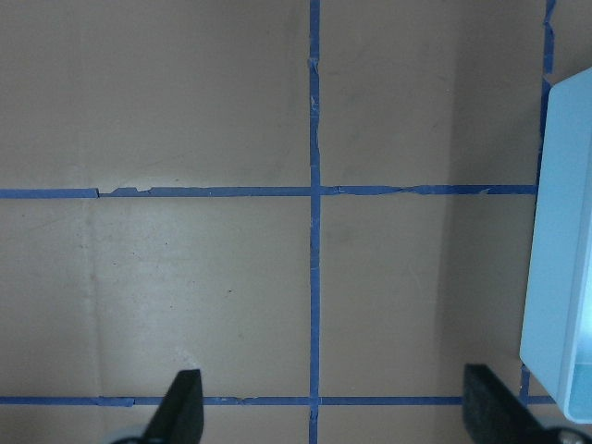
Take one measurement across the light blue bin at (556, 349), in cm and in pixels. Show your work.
Actual span ≈ 30.1 cm
Edges: (556, 85), (556, 401)
Span in the image = 401 - 85 = 316 px
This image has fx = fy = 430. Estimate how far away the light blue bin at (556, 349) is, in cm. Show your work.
Depth = focal length × actual span / span in the image = 430 × 30.1 / 316 = 41.0 cm
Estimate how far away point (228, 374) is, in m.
0.484
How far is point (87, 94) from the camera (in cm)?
44.0
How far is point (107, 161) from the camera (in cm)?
45.1
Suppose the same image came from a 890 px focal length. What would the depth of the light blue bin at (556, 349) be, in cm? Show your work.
Depth = focal length × actual span / span in the image = 890 × 30.1 / 316 = 84.8 cm
